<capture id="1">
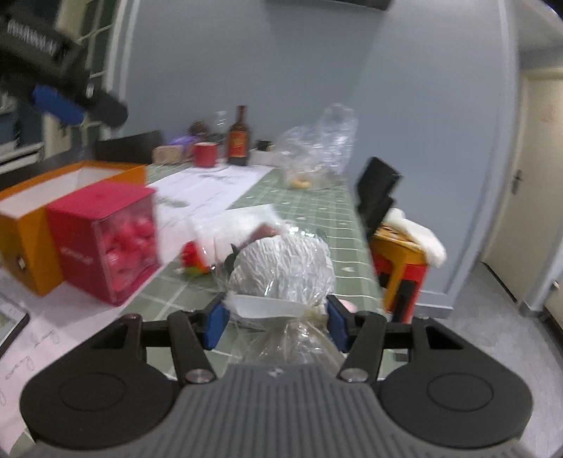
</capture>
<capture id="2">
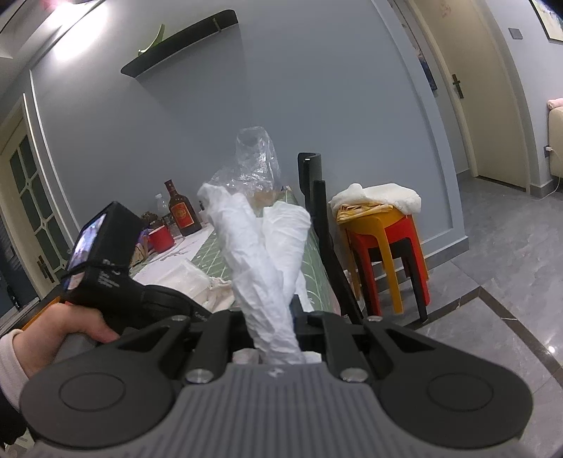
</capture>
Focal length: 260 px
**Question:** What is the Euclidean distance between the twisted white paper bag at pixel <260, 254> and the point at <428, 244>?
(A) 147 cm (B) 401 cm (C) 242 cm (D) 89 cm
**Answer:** A

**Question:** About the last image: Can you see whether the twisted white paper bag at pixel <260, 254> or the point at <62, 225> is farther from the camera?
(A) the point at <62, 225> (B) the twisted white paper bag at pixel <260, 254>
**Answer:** A

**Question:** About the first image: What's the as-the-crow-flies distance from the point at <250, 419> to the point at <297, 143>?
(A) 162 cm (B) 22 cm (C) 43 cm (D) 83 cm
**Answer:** D

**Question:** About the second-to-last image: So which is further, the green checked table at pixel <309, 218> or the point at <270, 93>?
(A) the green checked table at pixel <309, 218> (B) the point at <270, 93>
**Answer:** B

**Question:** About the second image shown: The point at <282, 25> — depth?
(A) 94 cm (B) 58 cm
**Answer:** A

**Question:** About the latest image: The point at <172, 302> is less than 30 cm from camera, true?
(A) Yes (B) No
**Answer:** A

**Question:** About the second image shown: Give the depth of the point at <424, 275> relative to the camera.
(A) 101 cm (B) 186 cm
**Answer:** A

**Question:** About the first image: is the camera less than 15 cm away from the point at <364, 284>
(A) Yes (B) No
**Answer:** B

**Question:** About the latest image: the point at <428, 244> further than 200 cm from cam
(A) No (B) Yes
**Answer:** A

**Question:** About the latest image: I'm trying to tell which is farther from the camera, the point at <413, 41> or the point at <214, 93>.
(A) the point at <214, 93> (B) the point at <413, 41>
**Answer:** B

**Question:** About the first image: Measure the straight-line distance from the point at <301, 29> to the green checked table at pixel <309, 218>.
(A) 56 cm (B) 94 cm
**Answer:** B

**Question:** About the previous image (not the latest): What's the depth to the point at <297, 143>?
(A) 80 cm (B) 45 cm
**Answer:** A

